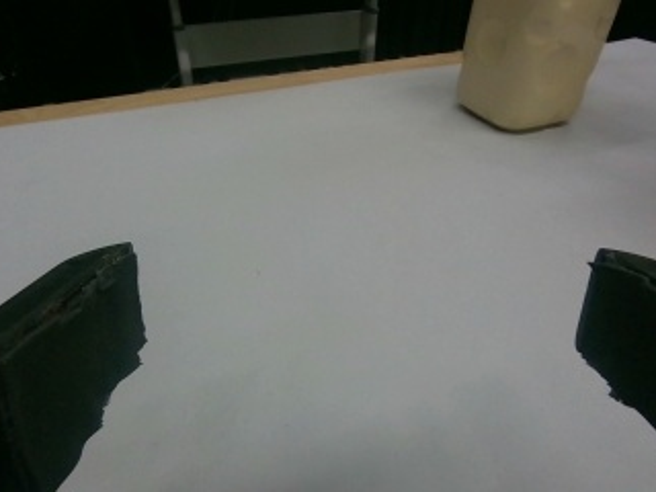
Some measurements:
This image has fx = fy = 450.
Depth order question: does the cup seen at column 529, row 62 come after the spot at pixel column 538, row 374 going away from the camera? yep
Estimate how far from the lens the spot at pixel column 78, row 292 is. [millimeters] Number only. 69
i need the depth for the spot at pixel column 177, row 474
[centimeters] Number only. 15.0
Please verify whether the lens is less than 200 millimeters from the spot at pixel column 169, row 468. yep
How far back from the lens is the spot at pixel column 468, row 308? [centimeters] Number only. 21.4
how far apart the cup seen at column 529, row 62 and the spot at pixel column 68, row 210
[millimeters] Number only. 333
